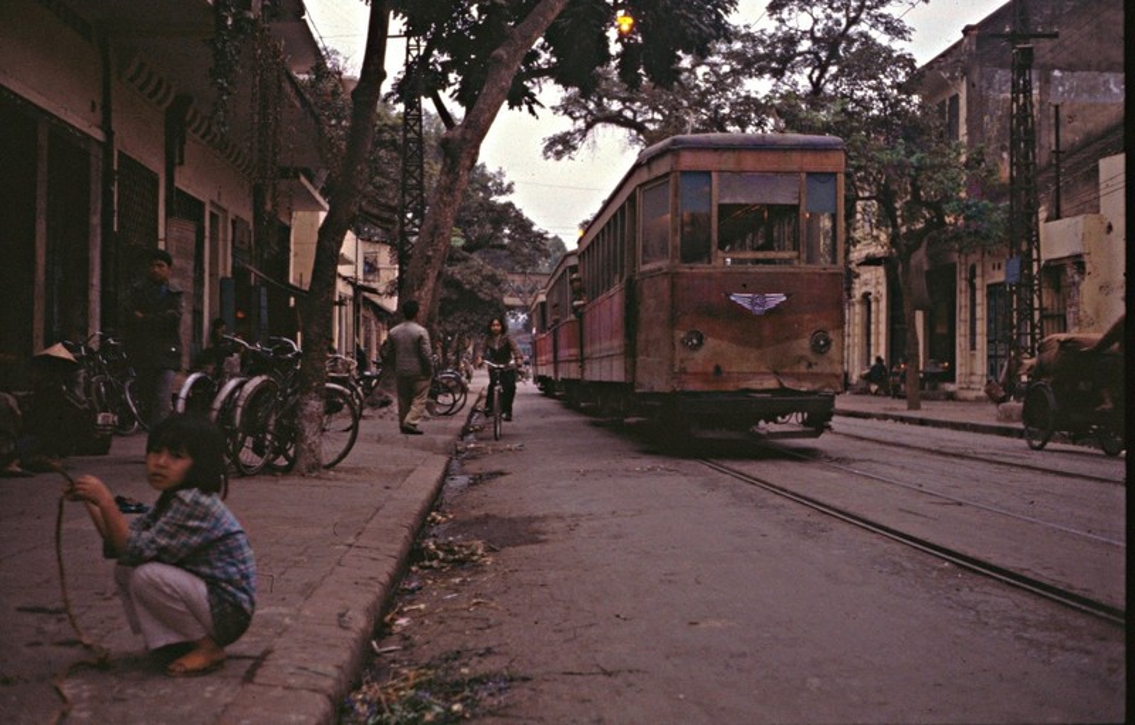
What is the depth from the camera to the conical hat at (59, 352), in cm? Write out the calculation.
Opposite edges: (34, 355), (78, 362)
Physical size across the line of sight ≈ 33.7 cm
Size in pixels = sqrt((78 - 34)^2 + (362 - 355)^2) = 45 px
Focal length ≈ 1060 px
Distance = focal length * physical size / size in pixels = 1060 * 33.7 / 45 = 793.8 cm
